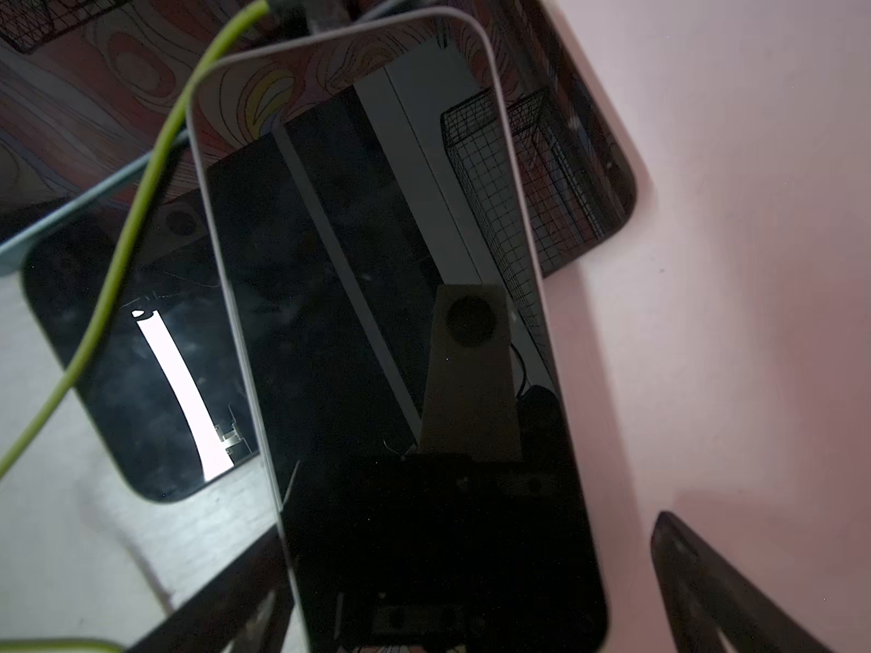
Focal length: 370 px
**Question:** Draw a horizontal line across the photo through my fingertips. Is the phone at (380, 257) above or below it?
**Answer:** above

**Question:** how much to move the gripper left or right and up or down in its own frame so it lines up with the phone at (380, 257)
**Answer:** left: 27 mm, then up: 60 mm

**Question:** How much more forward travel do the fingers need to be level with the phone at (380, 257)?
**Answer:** 31 mm

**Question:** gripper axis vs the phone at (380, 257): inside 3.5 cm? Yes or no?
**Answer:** no

